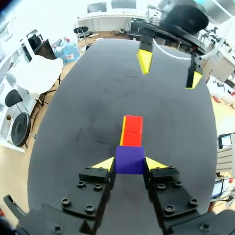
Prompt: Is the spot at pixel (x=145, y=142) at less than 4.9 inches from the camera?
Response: No.

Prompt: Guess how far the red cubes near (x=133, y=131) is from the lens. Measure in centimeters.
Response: About 17.5 centimeters from the camera.

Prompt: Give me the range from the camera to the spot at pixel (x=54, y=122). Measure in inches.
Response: I'd say 12.5 inches.

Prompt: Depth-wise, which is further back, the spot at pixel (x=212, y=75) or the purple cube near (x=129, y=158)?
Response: That would be the spot at pixel (x=212, y=75).

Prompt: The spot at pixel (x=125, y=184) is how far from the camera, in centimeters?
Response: I'd say 23.3 centimeters.

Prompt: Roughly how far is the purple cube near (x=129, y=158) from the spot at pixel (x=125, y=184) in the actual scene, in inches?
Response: Around 7.3 inches.

